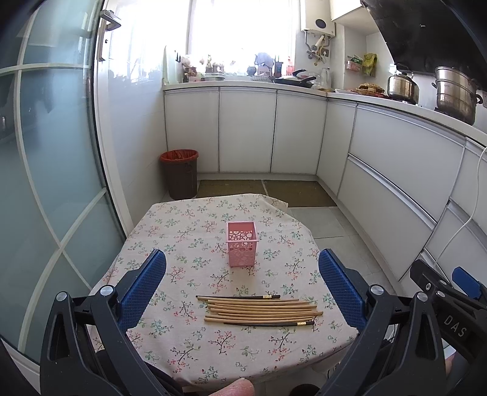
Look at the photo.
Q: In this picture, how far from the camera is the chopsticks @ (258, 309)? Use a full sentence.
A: Looking through the camera, the chopsticks @ (258, 309) is about 37.1 centimeters away.
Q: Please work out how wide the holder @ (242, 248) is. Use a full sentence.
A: For the holder @ (242, 248), the width is 7.0 centimeters.
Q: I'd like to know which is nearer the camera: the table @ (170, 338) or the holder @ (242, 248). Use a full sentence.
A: The table @ (170, 338) and the holder @ (242, 248) differ in depth, and the closer of them is the table.
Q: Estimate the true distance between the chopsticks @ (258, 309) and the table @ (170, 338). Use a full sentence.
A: From the chopsticks @ (258, 309) to the table @ (170, 338) it is 20.7 centimeters.
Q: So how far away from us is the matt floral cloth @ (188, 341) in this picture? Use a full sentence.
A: The camera is separated from the matt floral cloth @ (188, 341) by 29.1 centimeters.
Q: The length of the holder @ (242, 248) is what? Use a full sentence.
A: The overall length of the holder @ (242, 248) works out to 12.3 centimeters.
